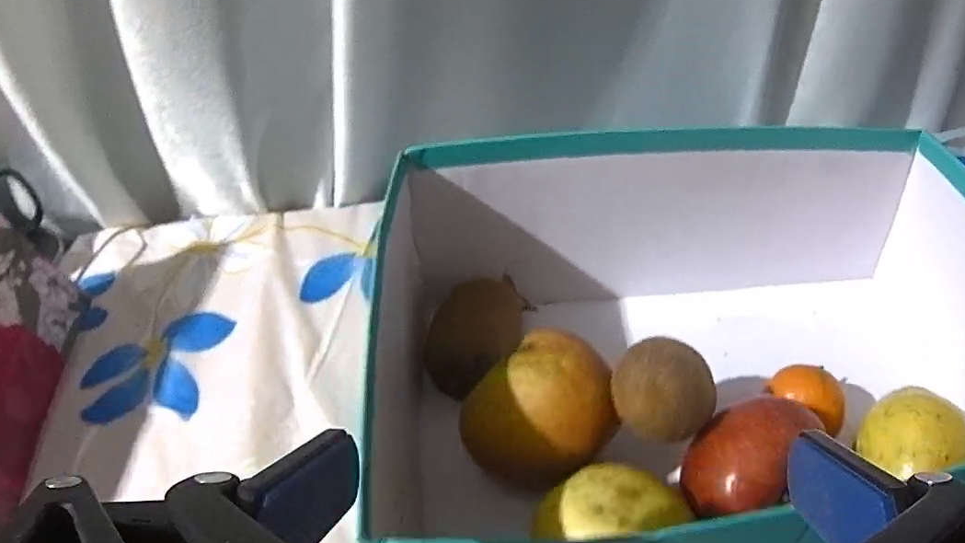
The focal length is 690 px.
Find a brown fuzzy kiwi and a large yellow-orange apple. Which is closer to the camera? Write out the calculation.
Brown fuzzy kiwi: at (473, 335), depth: about 32.9 cm
Large yellow-orange apple: at (539, 418), depth: about 25.7 cm
Depths: 25.7 < 32.9
Closer: large yellow-orange apple
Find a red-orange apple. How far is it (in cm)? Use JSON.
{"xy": [744, 459], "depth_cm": 24.5}
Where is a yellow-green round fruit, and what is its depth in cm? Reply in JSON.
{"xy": [914, 433], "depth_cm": 25.1}
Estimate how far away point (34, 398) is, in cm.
30.1
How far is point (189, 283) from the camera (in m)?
0.402
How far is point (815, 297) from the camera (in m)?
0.397
